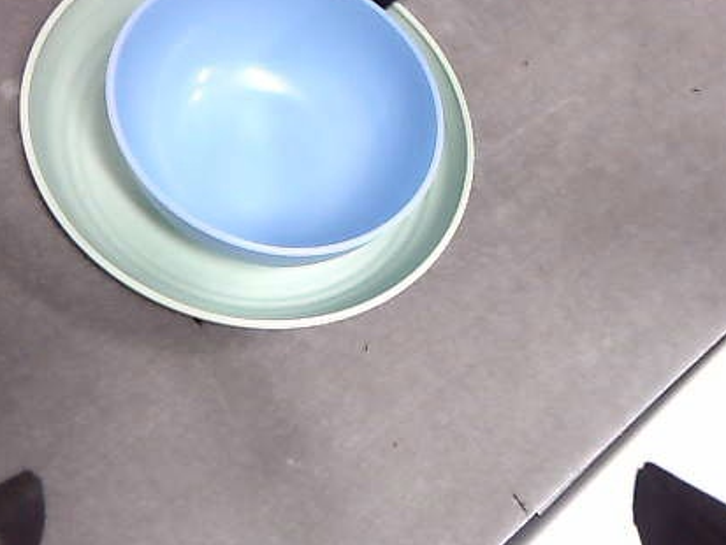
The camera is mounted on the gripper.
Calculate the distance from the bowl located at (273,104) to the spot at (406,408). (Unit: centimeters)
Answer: 15.7
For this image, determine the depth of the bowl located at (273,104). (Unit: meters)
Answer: 0.383
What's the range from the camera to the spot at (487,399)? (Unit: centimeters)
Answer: 35.7
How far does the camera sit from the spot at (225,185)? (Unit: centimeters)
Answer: 36.1
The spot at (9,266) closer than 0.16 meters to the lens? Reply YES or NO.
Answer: NO
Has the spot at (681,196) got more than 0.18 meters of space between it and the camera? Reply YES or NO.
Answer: YES
